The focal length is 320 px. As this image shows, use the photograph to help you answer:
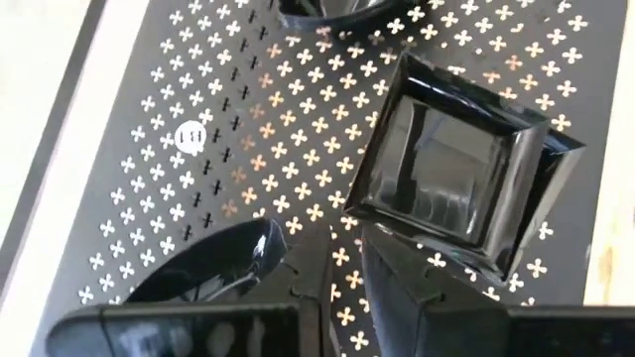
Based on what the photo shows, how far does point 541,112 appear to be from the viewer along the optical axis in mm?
141

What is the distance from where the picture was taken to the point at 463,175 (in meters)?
0.13

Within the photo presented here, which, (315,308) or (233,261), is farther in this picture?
(233,261)

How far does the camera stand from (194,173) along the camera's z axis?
0.15m

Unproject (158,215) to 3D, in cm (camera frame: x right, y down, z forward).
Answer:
(-7.7, 1.6, 15.2)

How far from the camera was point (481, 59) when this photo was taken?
147 mm

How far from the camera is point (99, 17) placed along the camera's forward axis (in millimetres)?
176

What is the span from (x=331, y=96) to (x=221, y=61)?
0.193ft

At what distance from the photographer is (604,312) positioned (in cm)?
3.6

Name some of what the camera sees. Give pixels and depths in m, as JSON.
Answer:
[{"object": "square plate", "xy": [461, 169], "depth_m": 0.129}]

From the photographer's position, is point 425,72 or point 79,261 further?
point 79,261

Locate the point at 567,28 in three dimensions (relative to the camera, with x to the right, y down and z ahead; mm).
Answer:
(112, -70, 145)

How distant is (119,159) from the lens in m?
0.16

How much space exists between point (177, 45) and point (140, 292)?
120 mm

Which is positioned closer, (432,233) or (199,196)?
(432,233)

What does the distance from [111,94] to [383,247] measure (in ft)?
0.53

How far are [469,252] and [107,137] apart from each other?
0.570 feet

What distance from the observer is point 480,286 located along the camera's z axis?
0.437ft
